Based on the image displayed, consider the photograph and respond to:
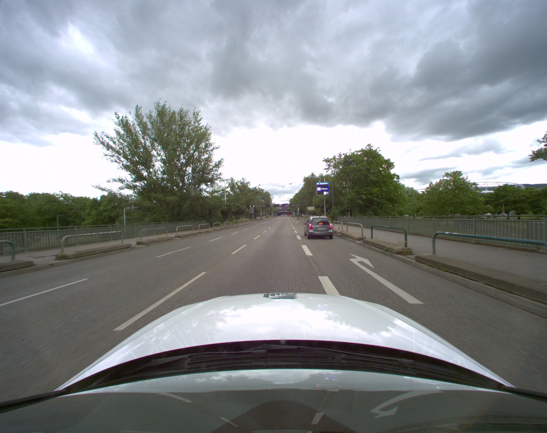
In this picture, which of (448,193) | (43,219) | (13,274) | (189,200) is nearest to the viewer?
(13,274)

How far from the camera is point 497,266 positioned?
17.5 feet

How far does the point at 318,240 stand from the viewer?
13.0m

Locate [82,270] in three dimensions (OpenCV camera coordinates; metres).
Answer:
(-6.47, 1.79, 6.79)

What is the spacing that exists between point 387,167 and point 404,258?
1242 inches

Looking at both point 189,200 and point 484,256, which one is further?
point 189,200

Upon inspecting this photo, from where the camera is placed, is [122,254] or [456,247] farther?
[122,254]

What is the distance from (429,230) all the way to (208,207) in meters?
28.3

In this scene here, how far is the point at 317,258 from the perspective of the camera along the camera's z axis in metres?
7.51

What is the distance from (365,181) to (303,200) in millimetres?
41881

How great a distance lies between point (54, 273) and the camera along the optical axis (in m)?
6.51

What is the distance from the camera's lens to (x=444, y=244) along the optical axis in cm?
927

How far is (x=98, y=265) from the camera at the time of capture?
752cm

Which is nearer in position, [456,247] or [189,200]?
[456,247]

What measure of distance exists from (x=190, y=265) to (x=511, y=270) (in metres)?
8.78

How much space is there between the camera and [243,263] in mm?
6826

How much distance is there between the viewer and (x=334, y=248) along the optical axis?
9.85 meters

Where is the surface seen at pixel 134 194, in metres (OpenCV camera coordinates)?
(-19.62, -2.76, 28.07)

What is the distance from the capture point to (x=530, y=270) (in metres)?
4.84

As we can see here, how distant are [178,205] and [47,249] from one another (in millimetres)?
20809

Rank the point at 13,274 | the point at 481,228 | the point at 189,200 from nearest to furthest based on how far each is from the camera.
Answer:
1. the point at 13,274
2. the point at 481,228
3. the point at 189,200

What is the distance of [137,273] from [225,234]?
14503 mm

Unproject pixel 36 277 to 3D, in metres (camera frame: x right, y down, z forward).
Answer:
(-7.11, 1.82, 6.04)
